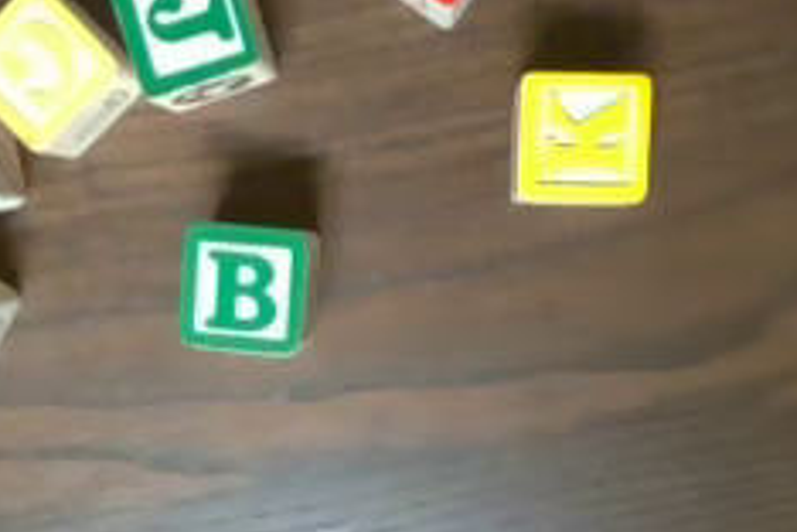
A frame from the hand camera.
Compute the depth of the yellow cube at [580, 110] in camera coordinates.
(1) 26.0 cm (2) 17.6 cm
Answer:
(1)
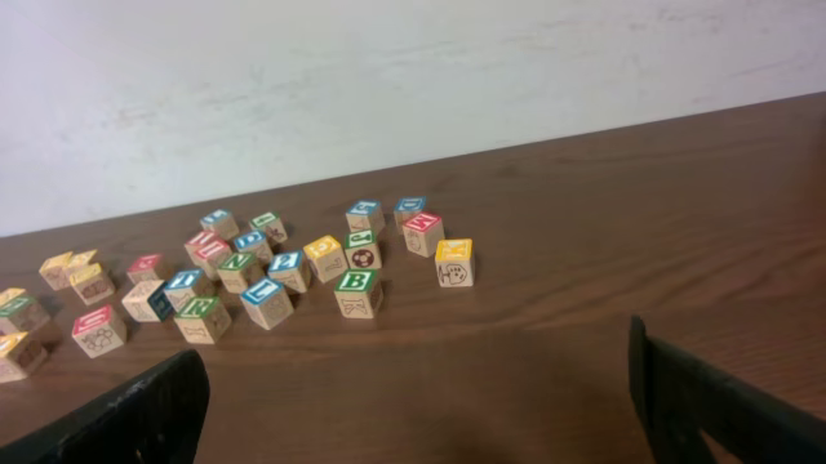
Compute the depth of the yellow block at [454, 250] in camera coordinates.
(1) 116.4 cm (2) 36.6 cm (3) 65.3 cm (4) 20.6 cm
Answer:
(2)
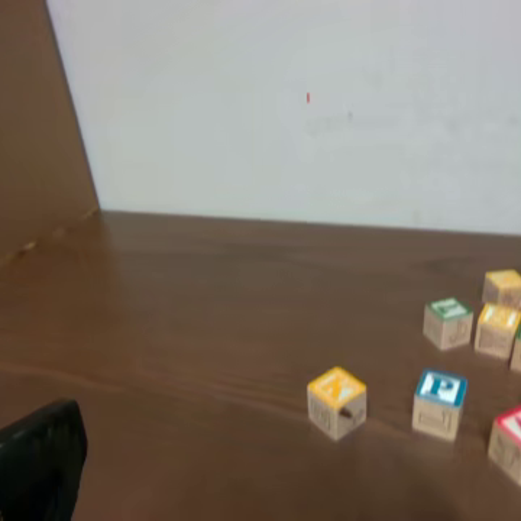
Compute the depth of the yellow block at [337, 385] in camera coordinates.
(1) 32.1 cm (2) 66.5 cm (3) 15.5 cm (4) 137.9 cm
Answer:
(1)
